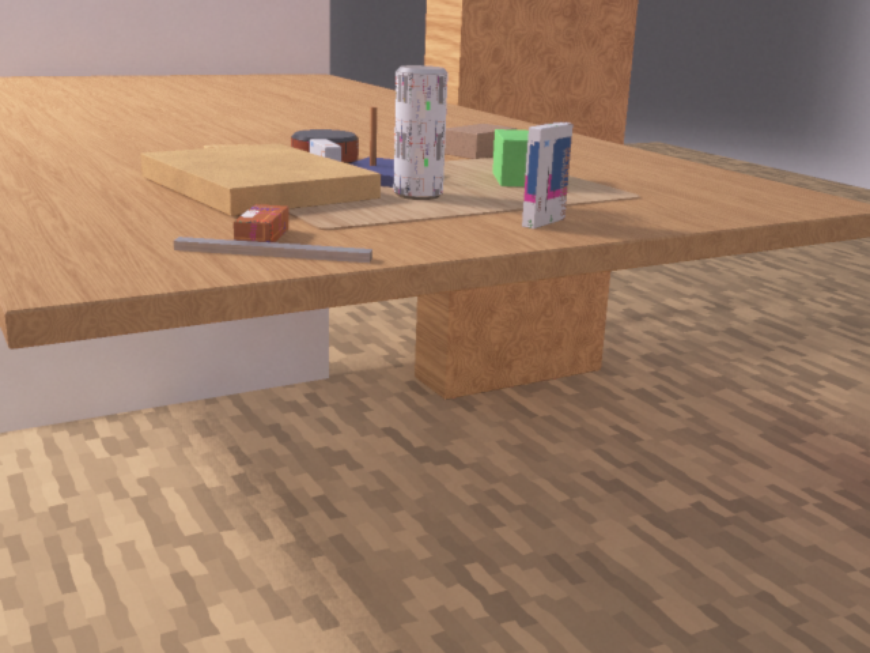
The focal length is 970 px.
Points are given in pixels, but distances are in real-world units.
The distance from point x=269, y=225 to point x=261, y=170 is 20.5cm.
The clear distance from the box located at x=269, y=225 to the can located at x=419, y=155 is 17.4cm.
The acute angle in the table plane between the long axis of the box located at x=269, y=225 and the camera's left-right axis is 85 degrees.
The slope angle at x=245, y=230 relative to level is 89 degrees.
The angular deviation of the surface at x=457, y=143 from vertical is 0 degrees.
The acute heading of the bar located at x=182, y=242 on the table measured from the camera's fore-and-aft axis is 85 degrees.
